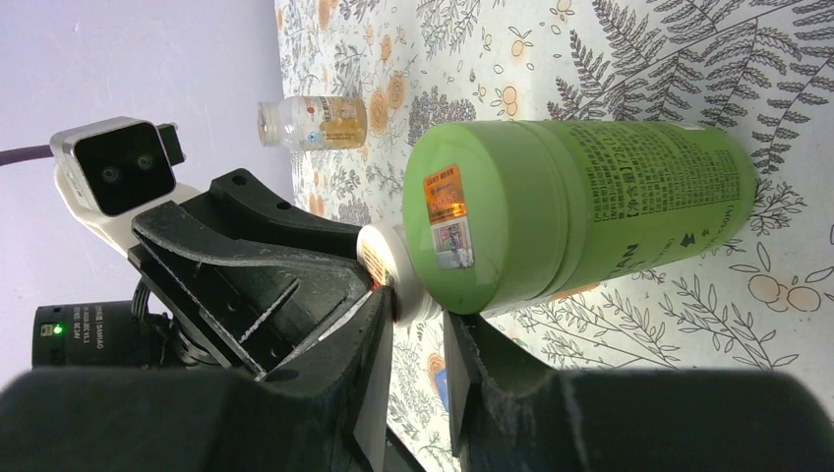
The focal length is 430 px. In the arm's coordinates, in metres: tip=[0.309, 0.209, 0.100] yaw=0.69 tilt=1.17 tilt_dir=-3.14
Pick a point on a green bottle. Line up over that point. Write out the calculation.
Green bottle: pixel (554, 206)
Where the gripper would land: (606, 253)
Error right in the image ≈ 0.055 m (measured parallel to the ground, though from here the point appears left of the landing spot)
Error up in the image ≈ 0.039 m
Image right, in the arm's axes = (cos(yaw), sin(yaw)) = (cos(0.69), sin(0.69)) = (0.771, 0.637)
Image up, in the arm's axes = (-sin(yaw), cos(yaw)) = (-0.637, 0.771)
Move = error right * image right + error up * image up = 0.055 * (0.771, 0.637) + 0.039 * (-0.637, 0.771) = (0.018, 0.065) m
Goal = tip + move = (0.309, 0.209) + (0.018, 0.065) = (0.327, 0.274) m
Length of the move = sqrt(0.018^2 + 0.065^2) = 0.067 m
Lined up already (within 0.02 m)? 0.067 >= 0.02, so no
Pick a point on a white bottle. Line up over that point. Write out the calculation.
White bottle: pixel (308, 123)
Where the gripper would land: (606, 253)
Error right in the image ≈ -0.277 m
Error up in the image ≈ 0.063 m
Image right, in the arm's axes = (cos(yaw), sin(yaw)) = (cos(0.69), sin(0.69)) = (0.771, 0.637)
Image up, in the arm's axes = (-sin(yaw), cos(yaw)) = (-0.637, 0.771)
Move = error right * image right + error up * image up = -0.277 * (0.771, 0.637) + 0.063 * (-0.637, 0.771) = (-0.254, -0.128) m
Goal = tip + move = (0.309, 0.209) + (-0.254, -0.128) = (0.055, 0.081) m
Length of the move = sqrt((-0.254)^2 + (-0.128)^2) = 0.284 m
Lined up already (within 0.02 m)? 0.284 >= 0.02, so no
